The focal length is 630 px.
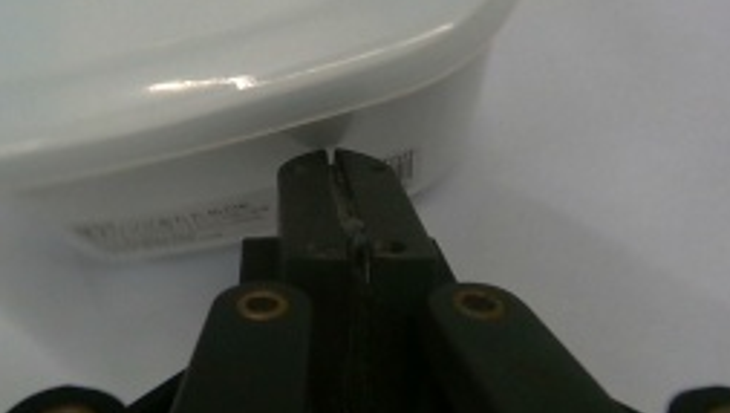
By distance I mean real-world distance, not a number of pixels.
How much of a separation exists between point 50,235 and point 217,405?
11.8cm

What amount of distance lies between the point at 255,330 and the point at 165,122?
0.161ft

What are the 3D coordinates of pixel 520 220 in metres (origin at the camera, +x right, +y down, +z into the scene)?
(0.034, 0.003, 0.147)

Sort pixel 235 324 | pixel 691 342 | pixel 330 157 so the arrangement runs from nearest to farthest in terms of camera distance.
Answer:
pixel 235 324 < pixel 330 157 < pixel 691 342

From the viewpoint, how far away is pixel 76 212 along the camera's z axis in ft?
0.408

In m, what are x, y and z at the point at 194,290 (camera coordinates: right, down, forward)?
(-0.040, 0.020, 0.145)

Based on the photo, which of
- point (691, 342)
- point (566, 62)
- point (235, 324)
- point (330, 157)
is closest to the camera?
point (235, 324)

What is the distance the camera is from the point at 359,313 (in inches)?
3.11

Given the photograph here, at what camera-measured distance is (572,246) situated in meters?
0.144

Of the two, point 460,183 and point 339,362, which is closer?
point 339,362

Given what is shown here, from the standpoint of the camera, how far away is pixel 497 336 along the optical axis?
0.070 meters

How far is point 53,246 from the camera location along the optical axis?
15.2 cm

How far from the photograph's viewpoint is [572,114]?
0.512 ft

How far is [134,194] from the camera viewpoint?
0.122 meters

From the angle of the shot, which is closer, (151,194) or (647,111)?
(151,194)

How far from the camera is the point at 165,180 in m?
0.115

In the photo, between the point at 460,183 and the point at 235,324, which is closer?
the point at 235,324

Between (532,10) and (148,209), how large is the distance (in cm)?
11.0

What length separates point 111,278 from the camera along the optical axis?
0.486 ft

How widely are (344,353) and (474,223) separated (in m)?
0.074

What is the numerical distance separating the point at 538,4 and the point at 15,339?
157mm

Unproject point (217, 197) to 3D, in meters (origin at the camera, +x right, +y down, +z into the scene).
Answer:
(-0.028, -0.002, 0.116)

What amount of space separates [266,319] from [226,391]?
1.3 centimetres
